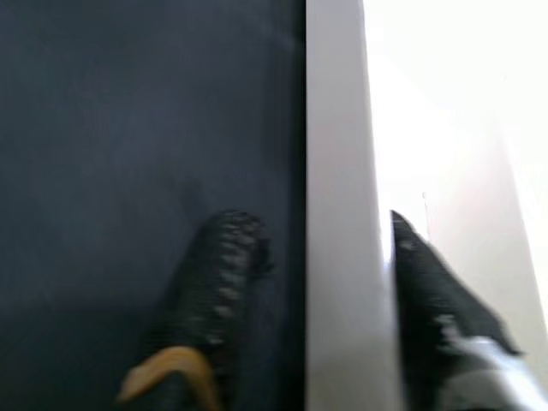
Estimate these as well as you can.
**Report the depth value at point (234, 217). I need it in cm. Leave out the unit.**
9.1

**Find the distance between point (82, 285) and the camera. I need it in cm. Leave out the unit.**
8.5

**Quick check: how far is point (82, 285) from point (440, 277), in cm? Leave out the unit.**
8.2

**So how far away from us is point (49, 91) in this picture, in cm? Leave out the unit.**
9.6

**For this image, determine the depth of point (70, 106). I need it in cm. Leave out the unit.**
9.8

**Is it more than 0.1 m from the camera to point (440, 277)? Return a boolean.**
False

